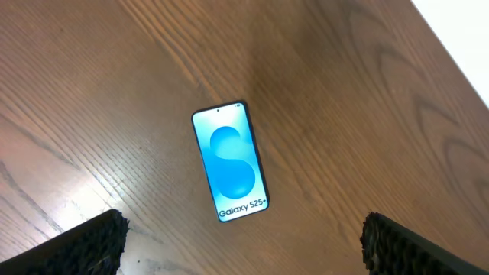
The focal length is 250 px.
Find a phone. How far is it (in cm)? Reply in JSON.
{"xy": [223, 128], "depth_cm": 33.7}
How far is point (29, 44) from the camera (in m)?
0.290
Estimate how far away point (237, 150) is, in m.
0.342
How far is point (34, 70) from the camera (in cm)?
29.2
